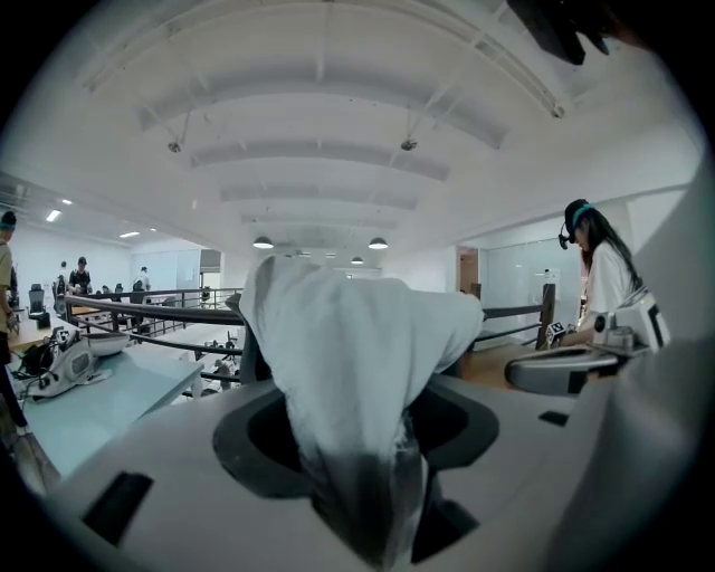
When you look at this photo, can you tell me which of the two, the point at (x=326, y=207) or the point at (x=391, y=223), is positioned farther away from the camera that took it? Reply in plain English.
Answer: My answer is the point at (x=391, y=223).
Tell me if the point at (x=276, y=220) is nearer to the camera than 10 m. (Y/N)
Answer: Y.
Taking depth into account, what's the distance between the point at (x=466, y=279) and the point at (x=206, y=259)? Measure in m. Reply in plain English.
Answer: The distance is about 8.07 m.
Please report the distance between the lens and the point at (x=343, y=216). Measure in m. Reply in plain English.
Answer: I'd estimate 4.91 m.
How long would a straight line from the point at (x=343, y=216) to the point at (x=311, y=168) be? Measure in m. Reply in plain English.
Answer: My estimate is 1.91 m.
